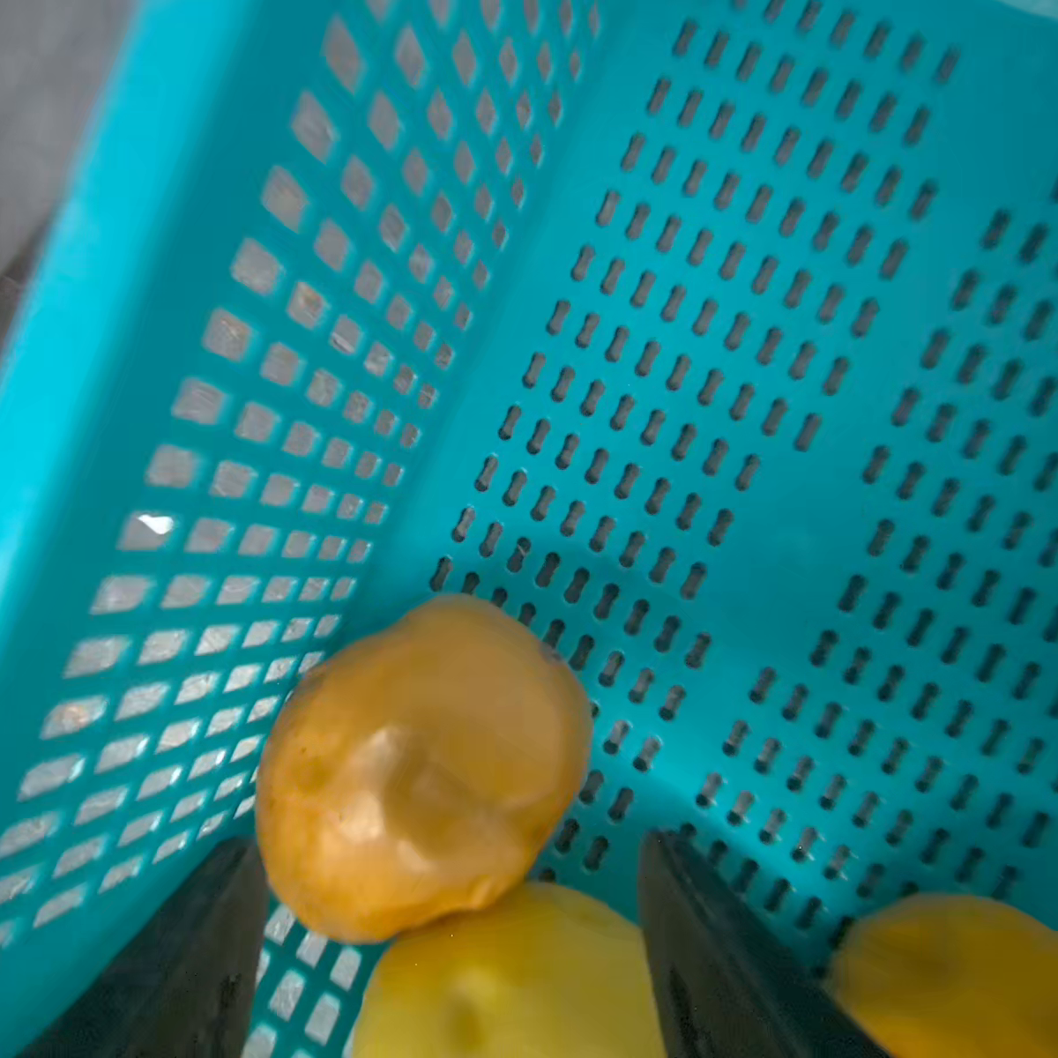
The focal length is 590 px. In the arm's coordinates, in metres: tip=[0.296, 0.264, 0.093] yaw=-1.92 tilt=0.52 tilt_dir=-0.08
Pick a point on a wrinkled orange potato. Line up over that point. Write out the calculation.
Wrinkled orange potato: at (428, 743)
Going straight down, the gripper lands at: (474, 795)
Offset right in the picture ≈ -0.010 m
Offset up in the picture ≈ 0.009 m
Picture right, in the arm's axes = (cos(yaw), sin(yaw)) = (cos(-1.92), sin(-1.92)) = (-0.342, -0.940)
Picture up, in the arm's axes = (-sin(yaw), cos(yaw)) = (0.940, -0.342)
Move = offset right × picture right + offset up × picture up = -0.010 × (-0.342, -0.940) + 0.009 × (0.940, -0.342) = (0.012, 0.006) m
New position = tip + move = (0.296, 0.264) + (0.012, 0.006) = (0.308, 0.270) m
Distance to move = √(0.012² + 0.006²) = 0.013 m
Lined up already (within 0.02 m)? 0.013 < 0.02, so yes
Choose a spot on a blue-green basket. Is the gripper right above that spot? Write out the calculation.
Blue-green basket: at (776, 339)
Going straight down, the gripper lands at: (474, 795)
Offset right in the picture ≈ 0.074 m
Offset up in the picture ≈ 0.099 m
Picture right, in the arm's axes = (cos(yaw), sin(yaw)) = (cos(-1.92), sin(-1.92)) = (-0.342, -0.940)
Picture up, in the arm's axes = (-sin(yaw), cos(yaw)) = (0.940, -0.342)
Move = offset right × picture right + offset up × picture up = 0.074 × (-0.342, -0.940) + 0.099 × (0.940, -0.342) = (0.068, -0.103) m
New position = tip + move = (0.296, 0.264) + (0.068, -0.103) = (0.364, 0.161) m
Distance to move = √(0.068² + (-0.103)²) = 0.123 m
Lined up (within 0.02 m)? 0.123 ≥ 0.02, so no
